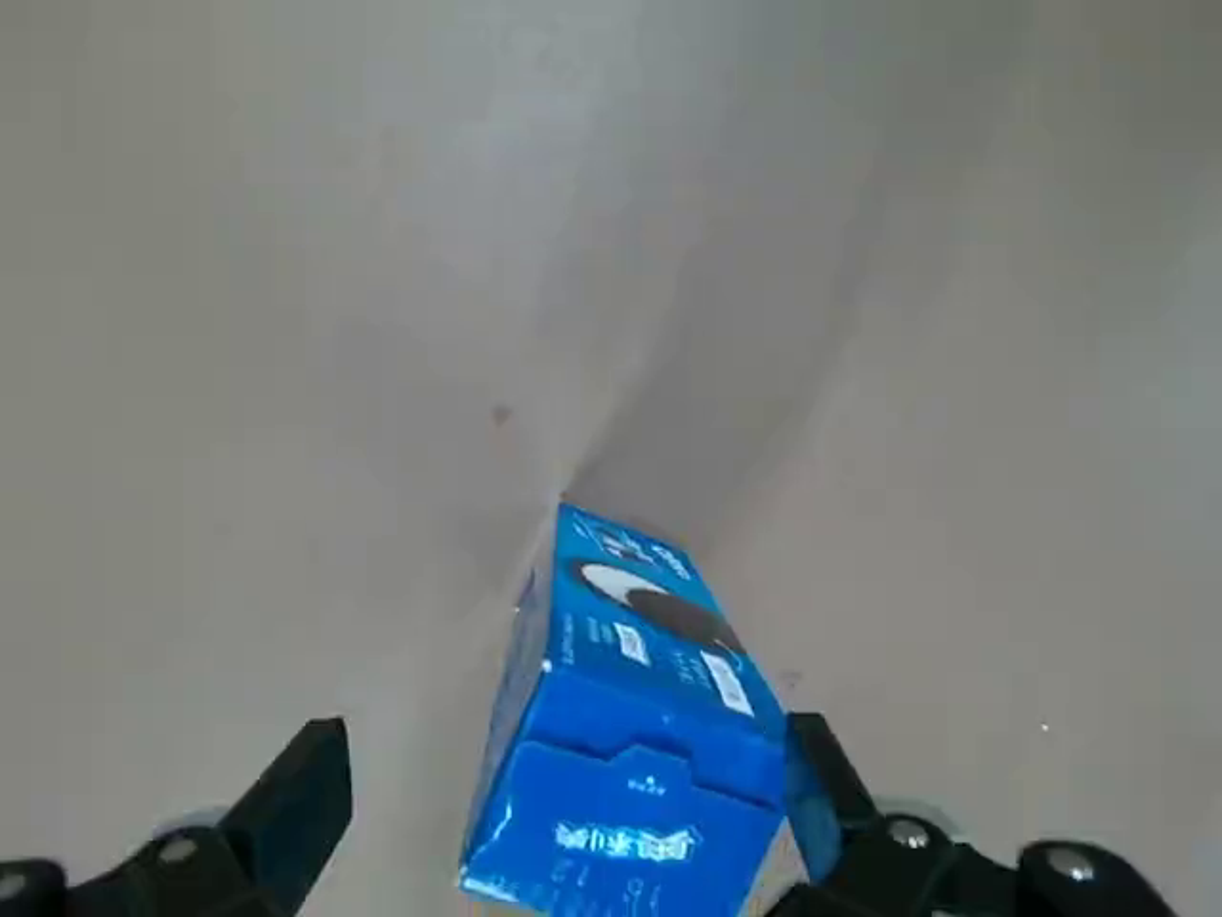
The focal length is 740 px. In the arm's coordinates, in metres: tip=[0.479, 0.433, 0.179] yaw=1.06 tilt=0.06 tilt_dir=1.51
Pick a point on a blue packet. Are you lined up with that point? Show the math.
Blue packet: at (629, 717)
Spot straight below the gripper: (573, 720)
Offset right in the image ~ 0.011 m
Offset up in the image ~ 0.003 m
Image right, in the arm's axes = (cos(yaw), sin(yaw)) = (cos(1.06), sin(1.06)) = (0.489, 0.872)
Image up, in the arm's axes = (-sin(yaw), cos(yaw)) = (-0.872, 0.489)
Move = offset right * image right + offset up * image up = 0.011 * (0.489, 0.872) + 0.003 * (-0.872, 0.489) = (0.003, 0.011) m
Target = tip + move = (0.479, 0.433) + (0.003, 0.011) = (0.482, 0.444) m
Length of the move = sqrt(0.003**2 + 0.011**2) = 0.011 m
Lined up (within 0.02 m)? 0.011 < 0.02, so yes
